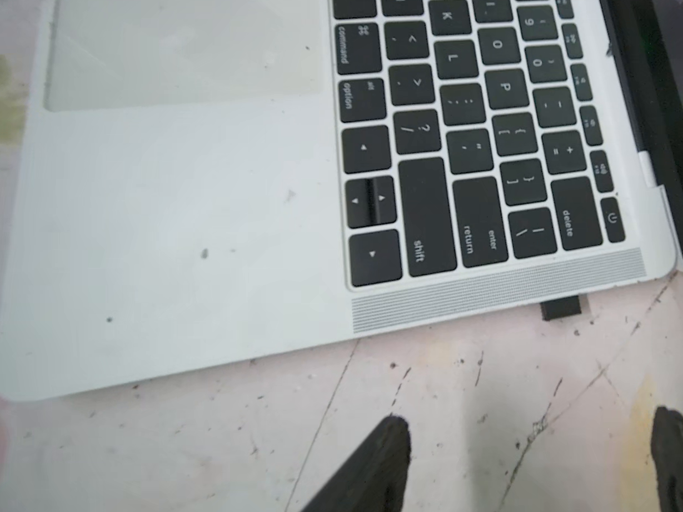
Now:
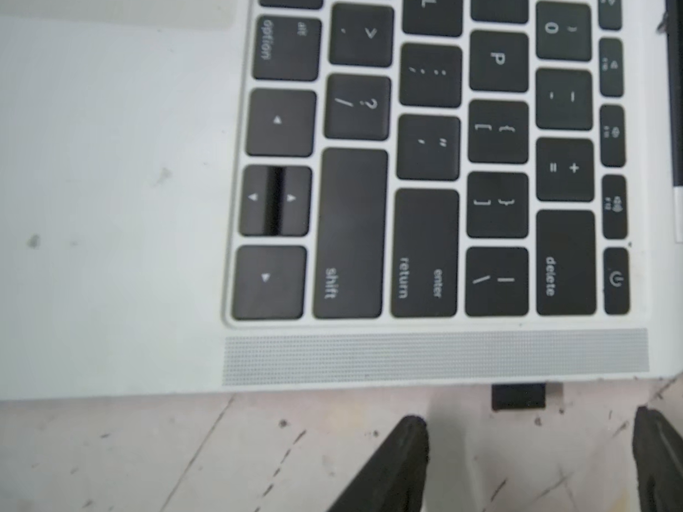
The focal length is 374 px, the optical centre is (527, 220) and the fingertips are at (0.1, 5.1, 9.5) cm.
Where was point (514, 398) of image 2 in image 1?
[558, 310]
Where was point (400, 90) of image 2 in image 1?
[444, 116]
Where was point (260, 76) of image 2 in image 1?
[346, 120]
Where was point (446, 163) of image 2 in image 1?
[483, 159]
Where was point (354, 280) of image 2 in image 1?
[434, 246]
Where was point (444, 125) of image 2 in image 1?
[478, 135]
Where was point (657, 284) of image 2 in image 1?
[640, 218]
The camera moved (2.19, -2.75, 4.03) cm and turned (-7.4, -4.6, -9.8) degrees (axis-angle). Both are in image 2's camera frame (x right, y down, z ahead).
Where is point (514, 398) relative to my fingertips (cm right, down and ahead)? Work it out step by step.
Same point in image 1: (558, 310)
Lens distortion: small
With the camera's turn undone = (558, 310) rotated by (7.4, 4.6, 9.8) degrees = (576, 267)
Disparity in y = 267 − 398 = -131 px
Pixels from centre = 267 − 220 = 47 px
Depth = (focal length × move down − pixels from centre × move ahead) ÷ disparity = (374 × (-2.75) − 47 × 4.03) ÷ (-131) = (-1028.5 − 189.41) ÷ (-131) = -1217.91 ÷ (-131) = 9.3 cm
Right of the camera ≈ -0.3 cm
Down from the camera ≈ 4.1 cm
From the fingertips = (right, down, depth) − fingertips = (-0.3, 4.1, 9.3) − (0.1, 5.1, 9.5) = (-0.4, -1.0, -0.2) cm
Between the fingers? yes
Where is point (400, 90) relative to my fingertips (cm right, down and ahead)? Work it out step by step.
Same point in image 1: (444, 116)
Lens distortion: small
With the camera's turn undone = (444, 116) rotated by (7.4, 4.6, 9.8) degrees = (495, 53)
Disparity in x = 495 − 400 = 95 px
Pixels from centre = 495 − 527 = -32 px
Depth = (focal length × move right − pixels from centre × move ahead) ÷ disparity = (374 × 2.19 − (-32) × 4.03) ÷ 95 = (819.06 − (-128.96)) ÷ 95 = 948.02 ÷ 95 = 10.0 cm
Right of the camera ≈ -3.4 cm
Down from the camera ≈ -3.2 cm
From the fingertips = (right, down, depth) − fingertips = (-3.4, -3.2, 10.0) − (0.1, 5.1, 9.5) = (-3.5, -8.3, 0.5) cm
Between the fingers? no
